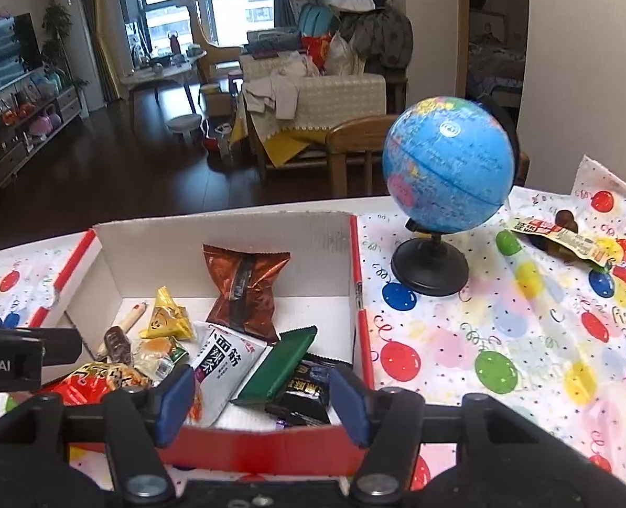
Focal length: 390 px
how far away is the brown foil bag seen at <246, 287> from the camera in this shot
[inches] Just the number. 14.4
How far off is the black packet seen at <304, 391> from whoever took this picture in inches? Just the number. 12.2
Farther one, the black stand seen at <430, 268> or the silver sachet seen at <220, 365>? black stand
Along the viewing direction, how far away is the green bar seen at <278, 365> in inches? Just the number. 13.1
Camera-wise, the red-orange bag seen at <94, 381> or the yellow triangle packet seen at <165, 321>, which is closer? red-orange bag
Is the spot at pixel <347, 308> out past 20 in from the camera? nope
